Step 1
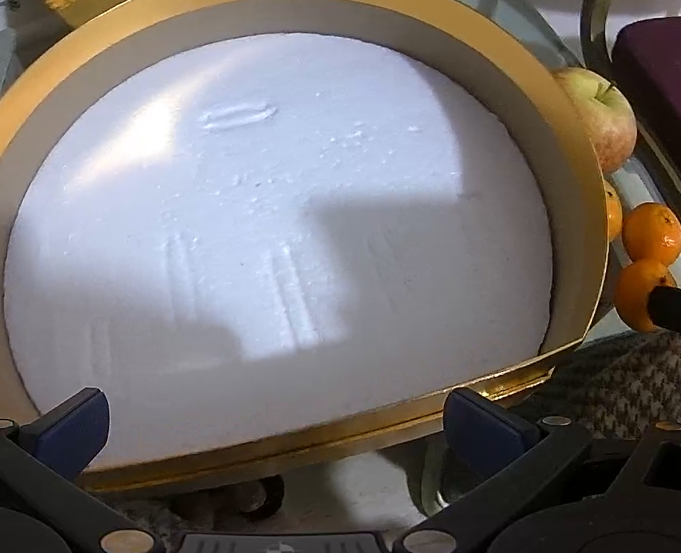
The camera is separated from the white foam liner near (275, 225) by 11.4 inches.
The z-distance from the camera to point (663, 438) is 3.2 inches.
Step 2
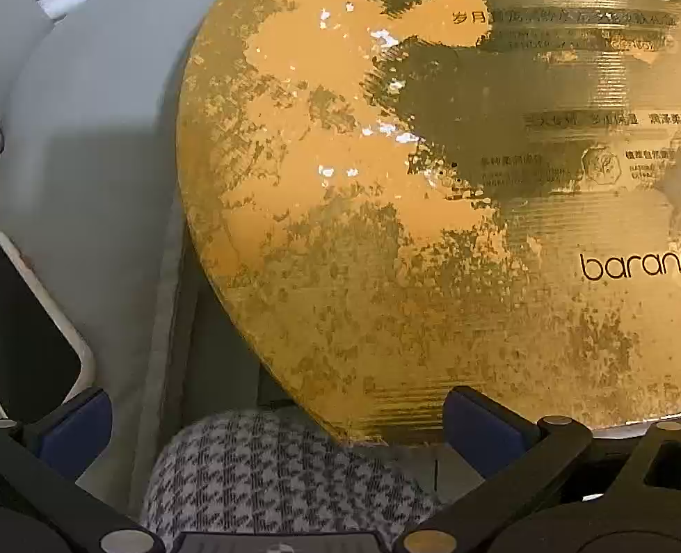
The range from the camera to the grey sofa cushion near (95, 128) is 13.1 inches.
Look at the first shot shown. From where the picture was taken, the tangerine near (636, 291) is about 11.1 inches away.
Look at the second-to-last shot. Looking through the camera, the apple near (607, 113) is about 11.1 inches away.
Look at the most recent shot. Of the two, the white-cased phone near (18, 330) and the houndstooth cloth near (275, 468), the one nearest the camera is the houndstooth cloth.
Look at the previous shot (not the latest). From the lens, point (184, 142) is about 12.5 inches away.
